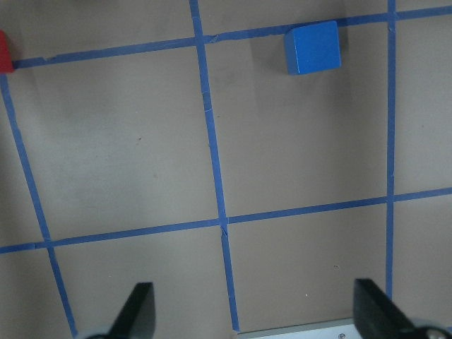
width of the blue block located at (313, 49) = 61 millimetres
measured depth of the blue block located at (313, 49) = 360 millimetres
